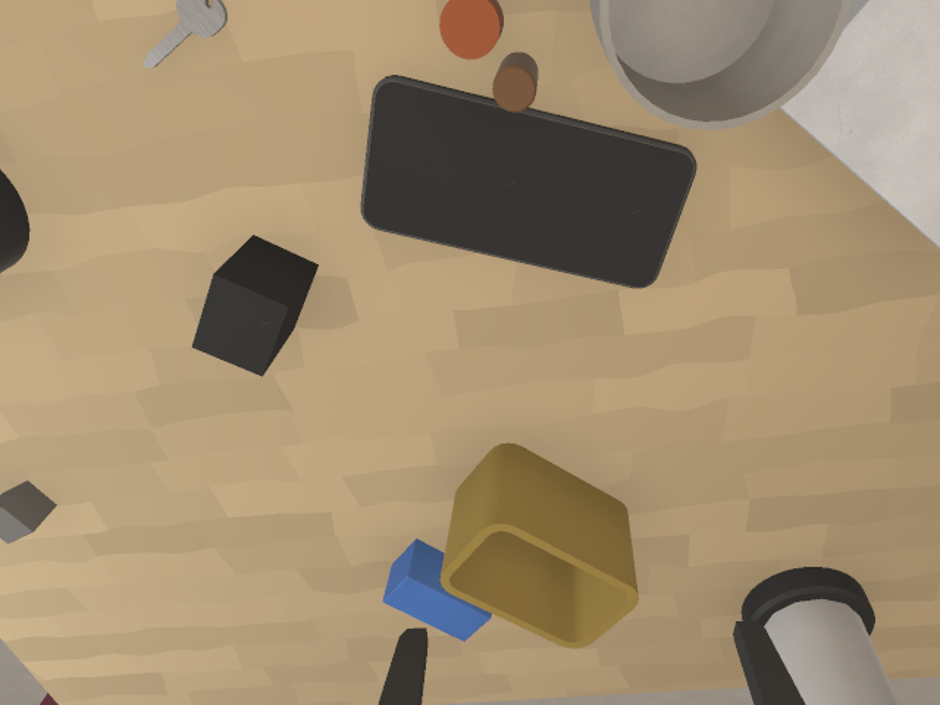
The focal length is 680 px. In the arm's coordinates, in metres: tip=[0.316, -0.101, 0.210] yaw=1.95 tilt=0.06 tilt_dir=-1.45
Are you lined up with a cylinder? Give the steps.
Cylinder: pixel (516, 82)
Going straight down, the gripper lands at: (563, 169)
Error right in the picture ~ -0.020 m
Error up in the picture ~ 0.046 m
Picture right, in the arm's axes = (cos(yaw), sin(yaw)) = (cos(1.95), sin(1.95)) = (-0.370, 0.929)
Picture up, in the arm's axes = (-sin(yaw), cos(yaw)) = (-0.929, -0.370)
Move = error right * picture right + error up * picture up = -0.020 * (-0.370, 0.929) + 0.046 * (-0.929, -0.370) = (-0.035, -0.036) m
New position = tip + move = (0.316, -0.101) + (-0.035, -0.036) = (0.281, -0.137) m
Distance to move = sqrt((-0.035)**2 + (-0.036)**2) = 0.050 m
Lined up (within 0.02 m)? 0.050 >= 0.02, so no
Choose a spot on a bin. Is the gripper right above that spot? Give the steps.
Bin: pixel (528, 572)
Going straight down, the gripper lands at: (563, 169)
Error right in the picture ~ -0.019 m
Error up in the picture ~ -0.263 m
Picture right, in the arm's axes = (cos(yaw), sin(yaw)) = (cos(1.95), sin(1.95)) = (-0.370, 0.929)
Picture up, in the arm's axes = (-sin(yaw), cos(yaw)) = (-0.929, -0.370)
Move = error right * picture right + error up * picture up = -0.019 * (-0.370, 0.929) + (-0.263) * (-0.929, -0.370) = (0.251, 0.080) m
New position = tip + move = (0.316, -0.101) + (0.251, 0.080) = (0.567, -0.021) m
Distance to move = sqrt(0.251**2 + 0.080**2) = 0.263 m
Lined up (within 0.02 m)? 0.263 >= 0.02, so no
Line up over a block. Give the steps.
Block: pixel (253, 304)
Going straight down, the gripper lands at: (563, 169)
Error right in the picture ~ -0.151 m
Error up in the picture ~ -0.054 m
Picture right, in the arm's axes = (cos(yaw), sin(yaw)) = (cos(1.95), sin(1.95)) = (-0.370, 0.929)
Picture up, in the arm's axes = (-sin(yaw), cos(yaw)) = (-0.929, -0.370)
Move = error right * picture right + error up * picture up = -0.151 * (-0.370, 0.929) + (-0.054) * (-0.929, -0.370) = (0.106, -0.120) m
New position = tip + move = (0.316, -0.101) + (0.106, -0.120) = (0.422, -0.221) m
Distance to move = sqrt(0.106**2 + (-0.120)**2) = 0.160 m
Lined up to begin with (within 0.02 m)? 0.160 >= 0.02, so no
